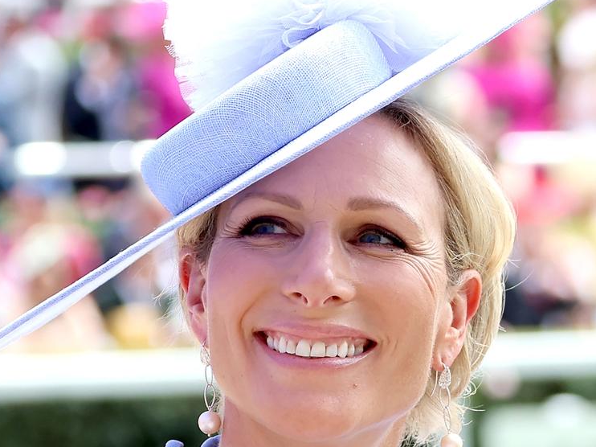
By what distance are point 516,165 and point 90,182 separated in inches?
83.1

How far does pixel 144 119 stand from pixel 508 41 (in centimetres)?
200

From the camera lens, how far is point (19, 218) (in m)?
12.8

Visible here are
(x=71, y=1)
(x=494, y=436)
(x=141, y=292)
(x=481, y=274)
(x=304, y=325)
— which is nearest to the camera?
(x=304, y=325)

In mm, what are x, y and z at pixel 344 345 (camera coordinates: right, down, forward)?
(63, 163, 3735)

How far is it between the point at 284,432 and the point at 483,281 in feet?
2.59

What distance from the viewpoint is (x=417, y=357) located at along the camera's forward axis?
3.86 m

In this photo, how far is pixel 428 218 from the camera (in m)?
3.99

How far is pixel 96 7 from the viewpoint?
49.7ft

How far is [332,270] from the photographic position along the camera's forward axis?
3.69 meters

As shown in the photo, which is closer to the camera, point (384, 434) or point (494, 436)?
point (384, 434)

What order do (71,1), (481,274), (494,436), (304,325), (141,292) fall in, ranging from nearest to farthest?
1. (304,325)
2. (481,274)
3. (494,436)
4. (141,292)
5. (71,1)

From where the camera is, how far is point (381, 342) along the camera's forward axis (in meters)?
3.78

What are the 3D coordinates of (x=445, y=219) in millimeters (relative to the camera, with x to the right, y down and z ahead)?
(217, -7, 4109)

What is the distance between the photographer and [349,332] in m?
3.72

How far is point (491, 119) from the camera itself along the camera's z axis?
1380cm

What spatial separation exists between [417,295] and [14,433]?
6.21m

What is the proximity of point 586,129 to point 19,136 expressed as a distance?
2902mm

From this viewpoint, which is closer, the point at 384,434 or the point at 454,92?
the point at 384,434

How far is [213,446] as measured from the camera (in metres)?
4.37

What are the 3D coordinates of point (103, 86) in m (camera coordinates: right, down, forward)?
(-1.01, -0.71, 14.43)

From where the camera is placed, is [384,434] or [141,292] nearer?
[384,434]

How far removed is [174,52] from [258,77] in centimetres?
41
